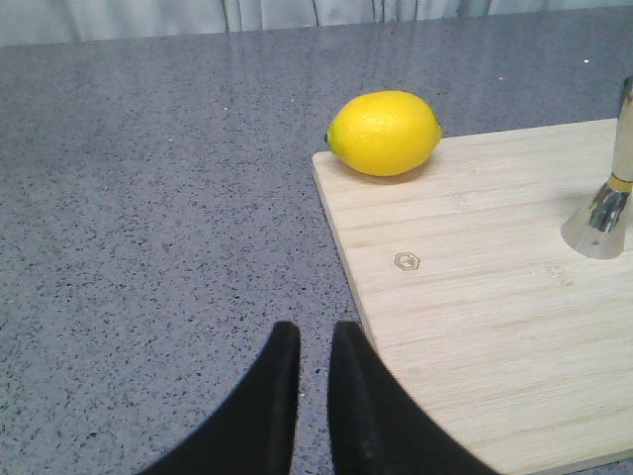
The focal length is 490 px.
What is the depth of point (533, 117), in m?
0.509
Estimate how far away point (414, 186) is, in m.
0.390
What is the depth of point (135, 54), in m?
0.607
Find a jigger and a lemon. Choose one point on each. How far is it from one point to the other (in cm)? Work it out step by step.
Jigger: at (594, 230), depth ≈ 33.4 cm
Lemon: at (386, 133), depth ≈ 35.7 cm
Difference across the image ≈ 15.5 cm
Depth difference = 35.7 − 33.4 = 2.3 cm
Straight-line distance = √(difference across the image² + depth difference²) = √(15.5² + 2.3²) = 15.7 cm
